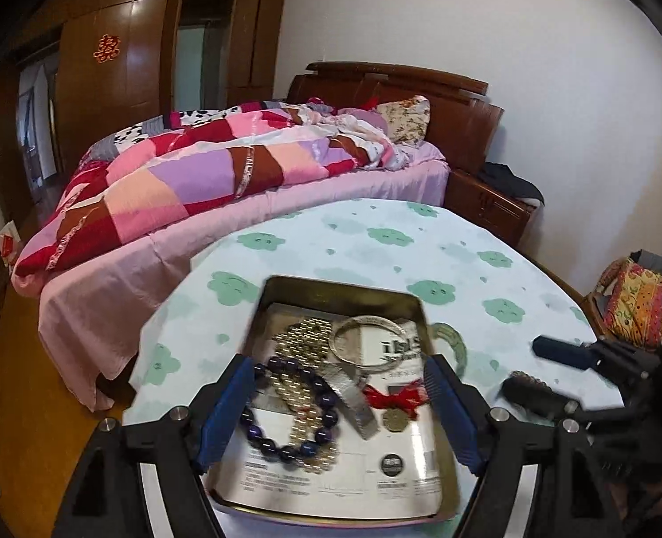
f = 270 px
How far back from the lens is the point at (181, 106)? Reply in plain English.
Somewhere near 280.3 centimetres.
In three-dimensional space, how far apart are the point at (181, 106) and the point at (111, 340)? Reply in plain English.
They're about 357.4 centimetres apart.
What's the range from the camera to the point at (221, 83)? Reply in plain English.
Roughly 240.6 centimetres.
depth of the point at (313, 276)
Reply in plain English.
Its depth is about 32.6 centimetres.
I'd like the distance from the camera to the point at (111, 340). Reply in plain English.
57.0 centimetres or so.
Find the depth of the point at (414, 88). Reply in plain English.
Somewhere near 153.2 centimetres.
